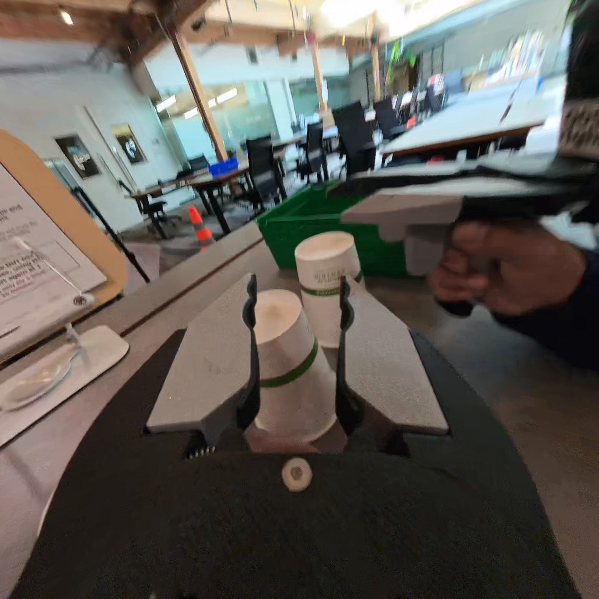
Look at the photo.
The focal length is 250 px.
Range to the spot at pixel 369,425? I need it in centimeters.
I'd say 6.7 cm.
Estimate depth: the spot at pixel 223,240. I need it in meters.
0.730 m or so.
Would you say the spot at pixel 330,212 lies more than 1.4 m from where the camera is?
Nope
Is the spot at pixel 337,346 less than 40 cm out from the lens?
Yep
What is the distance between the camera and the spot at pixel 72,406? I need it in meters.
0.321 m from the camera.
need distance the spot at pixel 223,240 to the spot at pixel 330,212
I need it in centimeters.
It's about 33.3 cm.
